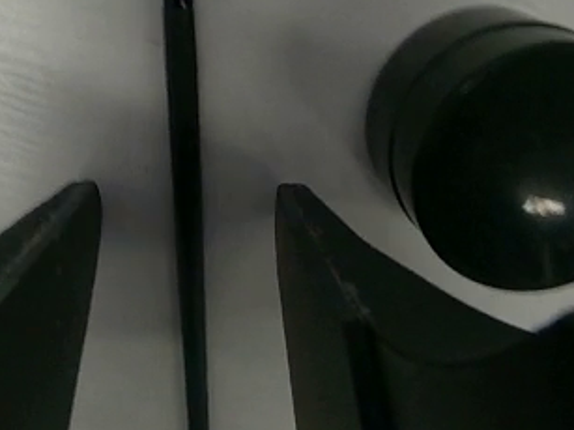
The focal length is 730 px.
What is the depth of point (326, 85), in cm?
14.5
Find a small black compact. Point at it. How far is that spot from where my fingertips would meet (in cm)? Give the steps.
Where the fingertips would meet: pixel (186, 198), depth ≈ 14.9 cm
Small black compact: pixel (522, 139), depth ≈ 11.6 cm
Forward = object depth - fingertip depth = 11.6 - 14.9 = -3.3 cm
Right of the fingertips ≈ 5.5 cm
Down from the fingertips ≈ -1.3 cm
Total distance = √(forward² + right² + down²) = √((-3.3)² + 5.5² + (-1.3)²) = 6.5 cm
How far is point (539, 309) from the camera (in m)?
0.164
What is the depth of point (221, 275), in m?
0.156
